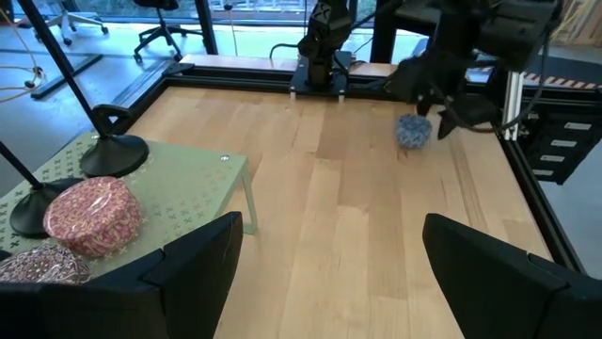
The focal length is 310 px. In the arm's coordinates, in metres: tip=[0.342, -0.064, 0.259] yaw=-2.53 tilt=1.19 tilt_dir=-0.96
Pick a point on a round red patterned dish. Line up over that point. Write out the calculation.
Round red patterned dish: at (92, 217)
Where the gripper would land: below the picture
Gap right in the picture ≈ -0.170 m
Gap up in the picture ≈ 0.079 m
Picture right, in the arm's axes = (cos(yaw), sin(yaw)) = (cos(-2.53), sin(-2.53)) = (-0.819, -0.574)
Picture up, in the arm's axes = (-sin(yaw), cos(yaw)) = (0.574, -0.819)
Move = gap right * picture right + gap up * picture up = -0.170 * (-0.819, -0.574) + 0.079 * (0.574, -0.819) = (0.185, 0.033) m
Goal = tip + move = (0.342, -0.064) + (0.185, 0.033) = (0.527, -0.031) m
Distance to move = sqrt(0.185^2 + 0.033^2) = 0.188 m
Lined up before the move (within 0.02 m)? 0.188 >= 0.02, so no
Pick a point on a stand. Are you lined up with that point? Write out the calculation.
Stand: at (28, 213)
Where the gripper would land: below the picture
Gap right in the picture ≈ -0.255 m
Gap up in the picture ≈ 0.107 m
Picture right, in the arm's axes = (cos(yaw), sin(yaw)) = (cos(-2.53), sin(-2.53)) = (-0.819, -0.574)
Picture up, in the arm's axes = (-sin(yaw), cos(yaw)) = (0.574, -0.819)
Move = gap right * picture right + gap up * picture up = -0.255 * (-0.819, -0.574) + 0.107 * (0.574, -0.819) = (0.270, 0.059) m
Goal = tip + move = (0.342, -0.064) + (0.270, 0.059) = (0.612, -0.005) m
Distance to move = sqrt(0.270^2 + 0.059^2) = 0.276 m
Lined up (within 0.02 m)? 0.276 >= 0.02, so no
